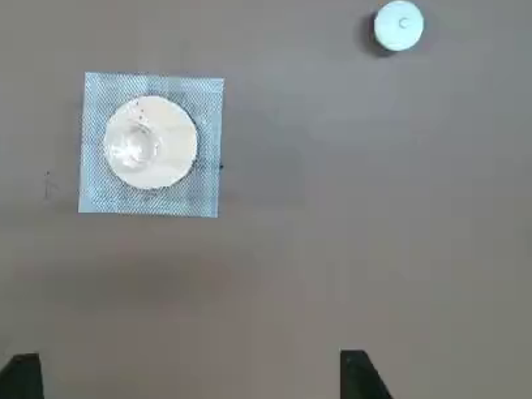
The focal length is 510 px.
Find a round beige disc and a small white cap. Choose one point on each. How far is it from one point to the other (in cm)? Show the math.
Round beige disc: pixel (150, 142), depth ≈ 44.5 cm
Small white cap: pixel (399, 22), depth ≈ 53.5 cm
Gap in the image plane ≈ 28.5 cm
Depth gap = 53.5 − 44.5 = 9.0 cm
Distance = √(gap in the image plane² + depth gap²) = √(28.5² + 9.0²) = 29.9 cm
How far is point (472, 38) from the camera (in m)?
0.56
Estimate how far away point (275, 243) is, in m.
0.59
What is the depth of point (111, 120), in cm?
44.7
